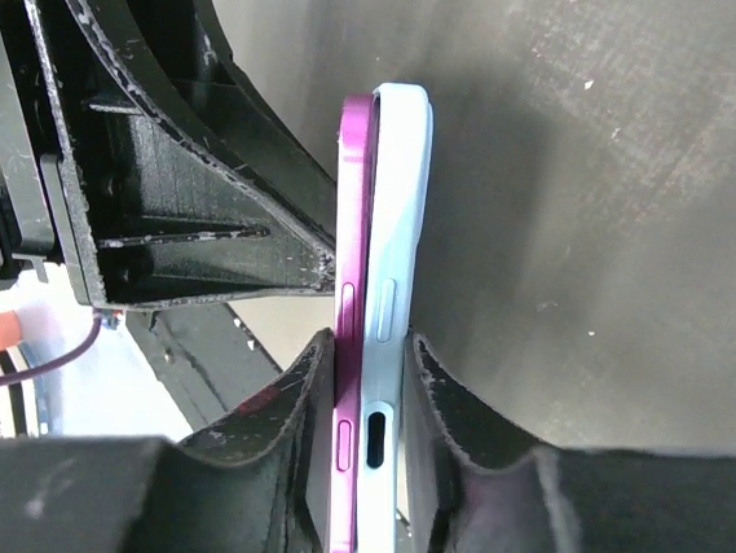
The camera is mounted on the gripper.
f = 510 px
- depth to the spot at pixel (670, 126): 12.7 cm.
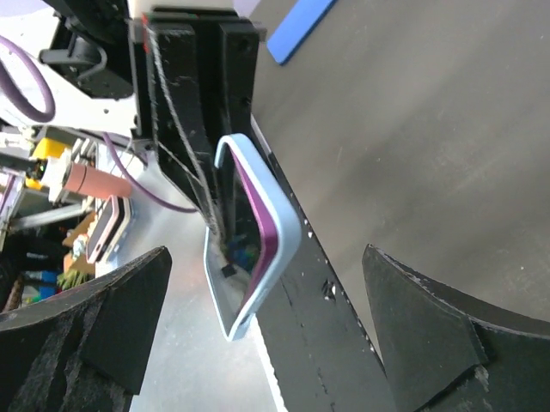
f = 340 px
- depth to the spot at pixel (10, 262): 238.2 cm.
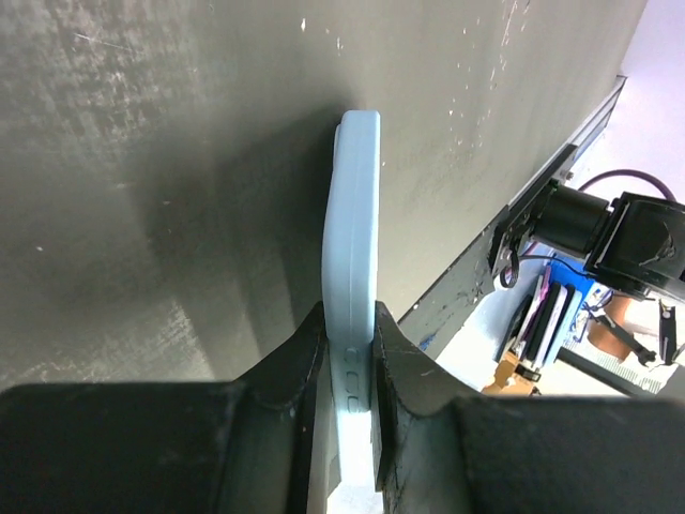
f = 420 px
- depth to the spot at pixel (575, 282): 75.4 cm.
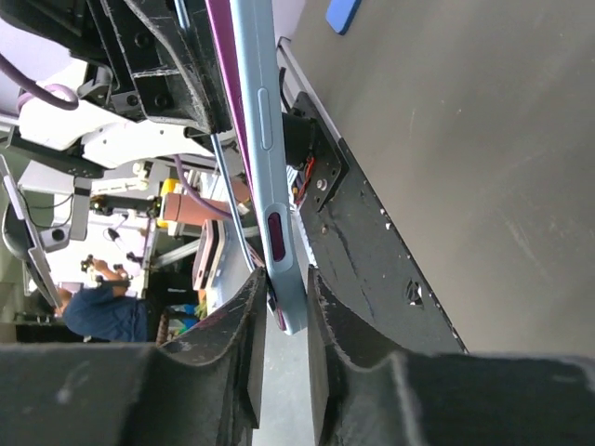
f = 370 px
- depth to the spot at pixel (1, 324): 380.6 cm.
